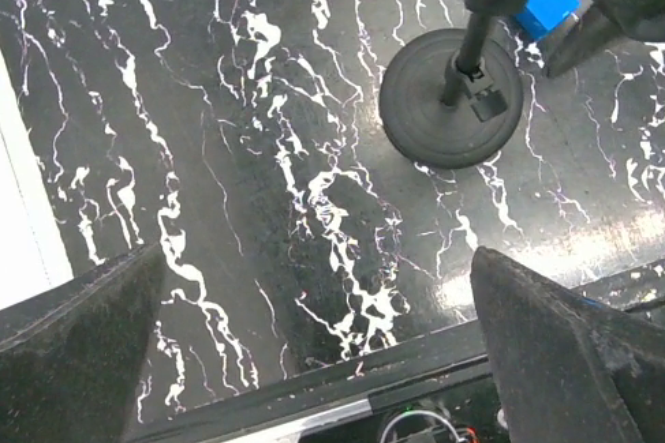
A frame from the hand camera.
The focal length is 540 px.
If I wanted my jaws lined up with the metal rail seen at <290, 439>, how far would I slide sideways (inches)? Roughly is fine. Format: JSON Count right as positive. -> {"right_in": -1}
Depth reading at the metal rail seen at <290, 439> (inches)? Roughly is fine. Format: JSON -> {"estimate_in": 18}
